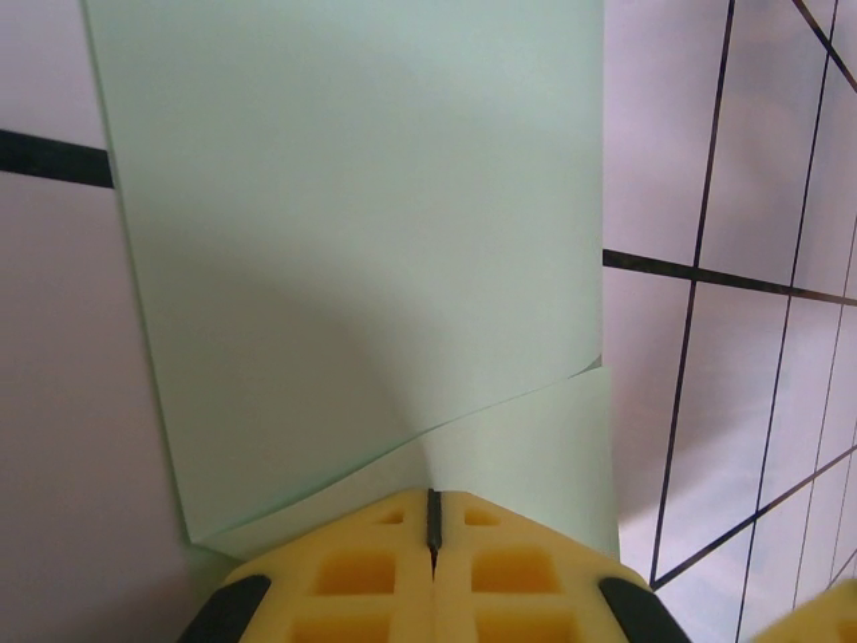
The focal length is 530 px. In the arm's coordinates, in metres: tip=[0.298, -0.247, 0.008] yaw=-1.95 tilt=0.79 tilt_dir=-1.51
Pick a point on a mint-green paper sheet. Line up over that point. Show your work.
Mint-green paper sheet: at (358, 181)
Going straight down, the gripper lands at: (424, 512)
Gap right in the picture ~ -0.014 m
Gap up in the picture ~ 0.057 m
Picture right, in the arm's axes = (cos(yaw), sin(yaw)) = (cos(-1.95), sin(-1.95)) = (-0.370, -0.929)
Picture up, in the arm's axes = (-sin(yaw), cos(yaw)) = (0.929, -0.370)
Move = gap right * picture right + gap up * picture up = -0.014 * (-0.370, -0.929) + 0.057 * (0.929, -0.370) = (0.058, -0.008) m
Goal = tip + move = (0.298, -0.247) + (0.058, -0.008) = (0.356, -0.255) m
Length of the move = sqrt(0.058**2 + (-0.008)**2) = 0.059 m
Lined up before moving (within 0.02 m)? 0.059 >= 0.02, so no
